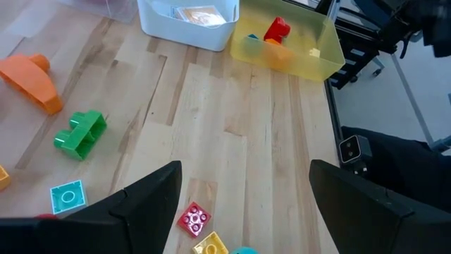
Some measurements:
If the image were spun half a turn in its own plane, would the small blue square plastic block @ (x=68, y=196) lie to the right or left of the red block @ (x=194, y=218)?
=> right
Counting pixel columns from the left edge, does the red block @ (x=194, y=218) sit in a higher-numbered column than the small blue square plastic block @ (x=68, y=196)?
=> yes
